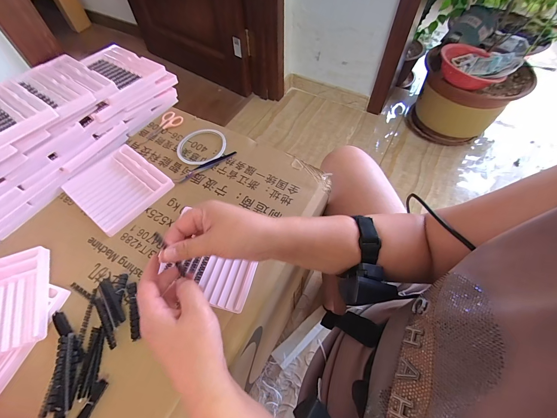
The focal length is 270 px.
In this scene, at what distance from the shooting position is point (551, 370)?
0.586 feet

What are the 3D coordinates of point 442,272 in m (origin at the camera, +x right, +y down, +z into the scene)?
(0.204, 0.079, 0.341)

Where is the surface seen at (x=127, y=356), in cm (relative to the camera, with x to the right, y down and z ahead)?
(-19.0, 18.5, 34.5)

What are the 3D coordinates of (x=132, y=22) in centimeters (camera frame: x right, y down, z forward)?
(-99.5, -126.6, 186.4)

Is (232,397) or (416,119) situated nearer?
(232,397)

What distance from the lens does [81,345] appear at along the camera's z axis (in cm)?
34.7

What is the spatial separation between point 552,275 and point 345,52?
1336 millimetres

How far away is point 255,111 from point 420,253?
1.275 meters

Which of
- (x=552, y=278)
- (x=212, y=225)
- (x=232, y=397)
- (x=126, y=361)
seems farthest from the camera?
(x=126, y=361)

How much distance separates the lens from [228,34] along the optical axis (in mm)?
1262

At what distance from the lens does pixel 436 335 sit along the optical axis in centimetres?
25.5

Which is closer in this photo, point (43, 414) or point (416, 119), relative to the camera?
point (43, 414)

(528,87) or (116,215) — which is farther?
(528,87)

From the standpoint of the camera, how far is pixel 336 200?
0.552m

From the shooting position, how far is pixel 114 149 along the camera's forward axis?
20.94 inches

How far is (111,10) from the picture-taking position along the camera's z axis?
1.907 m

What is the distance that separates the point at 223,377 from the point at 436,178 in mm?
1229

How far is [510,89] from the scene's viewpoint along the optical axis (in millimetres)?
1084

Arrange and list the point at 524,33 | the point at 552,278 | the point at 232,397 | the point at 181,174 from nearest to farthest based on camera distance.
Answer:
the point at 552,278 → the point at 232,397 → the point at 181,174 → the point at 524,33

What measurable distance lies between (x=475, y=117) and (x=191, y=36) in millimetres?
1400

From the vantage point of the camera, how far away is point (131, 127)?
54.4cm

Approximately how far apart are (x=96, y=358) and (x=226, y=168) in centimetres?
33.6

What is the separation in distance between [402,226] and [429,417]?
0.670 ft
